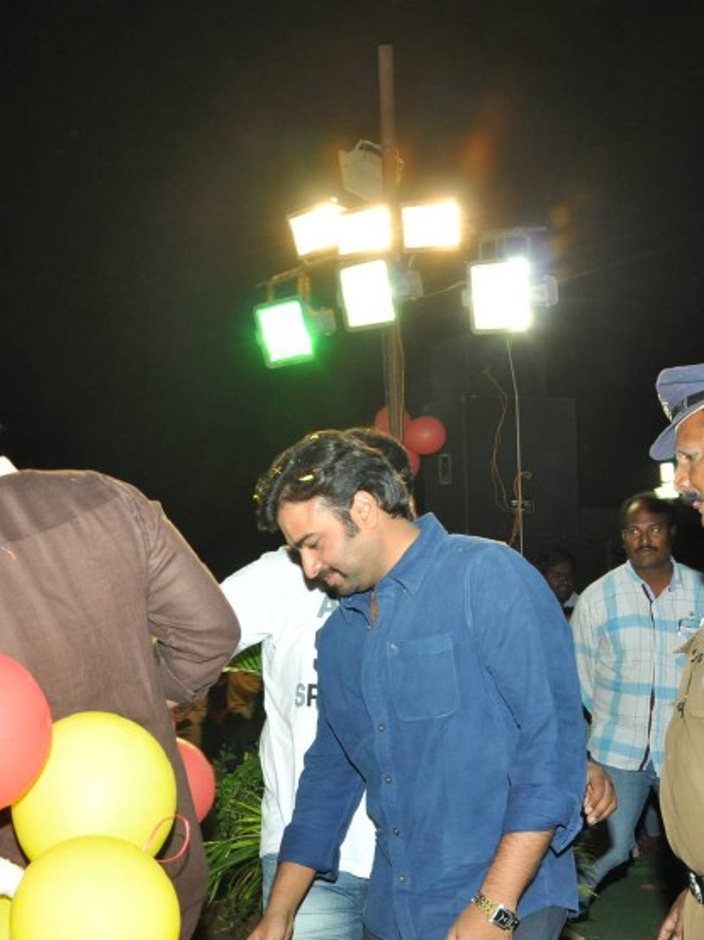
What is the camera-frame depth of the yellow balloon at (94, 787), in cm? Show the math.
Opposite edges: (11, 807), (176, 807)
True size parallel to the image plane: about 26.5 cm
Size in the image = 176 - 11 = 165 px
Focal length: about 1070 px
Depth = focal length * true size / size in the image = 1070 * 26.5 / 165 = 171.8 cm
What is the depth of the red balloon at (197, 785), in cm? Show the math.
Opposite edges: (184, 738), (205, 820)
True size parallel to the image plane: about 18.7 cm
Size in the image = sqrt((205 - 184)^2 + (820 - 738)^2) = 85 px
Depth = focal length * true size / size in the image = 1070 * 18.7 / 85 = 235.4 cm
